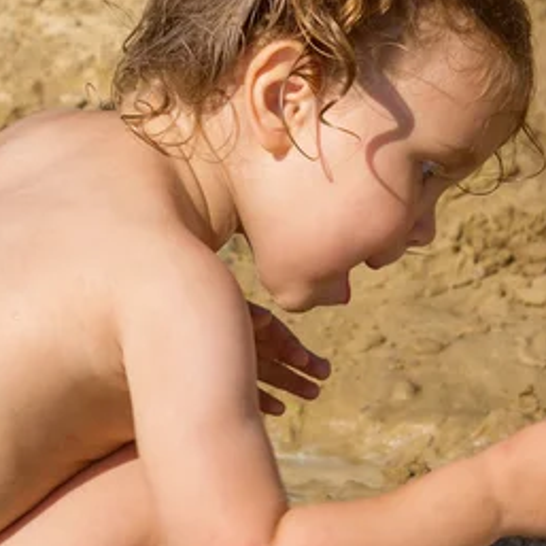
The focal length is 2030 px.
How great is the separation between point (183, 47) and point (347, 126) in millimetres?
237

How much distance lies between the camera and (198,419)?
2.26 m

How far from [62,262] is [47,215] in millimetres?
93

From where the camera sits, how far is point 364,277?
4.50 m

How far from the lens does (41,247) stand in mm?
2429

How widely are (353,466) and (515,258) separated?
0.85 m

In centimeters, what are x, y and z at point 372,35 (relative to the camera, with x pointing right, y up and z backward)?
(12, 29, -247)

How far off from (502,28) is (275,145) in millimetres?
323

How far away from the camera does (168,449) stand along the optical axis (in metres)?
2.27

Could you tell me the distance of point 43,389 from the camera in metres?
2.43

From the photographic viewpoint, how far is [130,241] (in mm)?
2373

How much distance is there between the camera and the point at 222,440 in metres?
2.26

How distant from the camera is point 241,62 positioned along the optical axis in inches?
99.6

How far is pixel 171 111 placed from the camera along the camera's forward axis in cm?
259

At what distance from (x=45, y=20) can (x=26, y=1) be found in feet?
0.35

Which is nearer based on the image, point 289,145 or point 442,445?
point 289,145

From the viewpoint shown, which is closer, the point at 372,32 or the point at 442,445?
the point at 372,32

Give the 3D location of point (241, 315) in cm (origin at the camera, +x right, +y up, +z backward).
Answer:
(-4, -5, -230)

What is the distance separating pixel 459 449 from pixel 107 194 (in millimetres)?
1501

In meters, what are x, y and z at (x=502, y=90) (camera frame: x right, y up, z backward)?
(0.29, 0.23, -2.56)

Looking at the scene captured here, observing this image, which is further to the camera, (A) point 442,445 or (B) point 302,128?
(A) point 442,445
